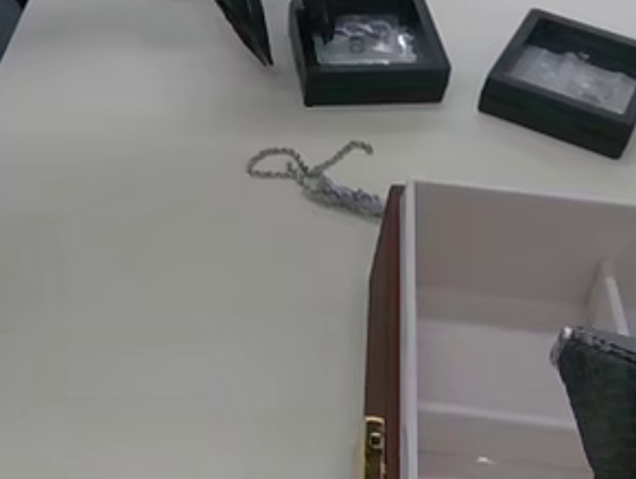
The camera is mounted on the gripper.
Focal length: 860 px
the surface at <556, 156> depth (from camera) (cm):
41.0
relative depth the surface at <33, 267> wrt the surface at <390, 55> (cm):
-10.3
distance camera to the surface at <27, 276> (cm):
32.8
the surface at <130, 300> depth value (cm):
32.5
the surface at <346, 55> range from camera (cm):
42.9
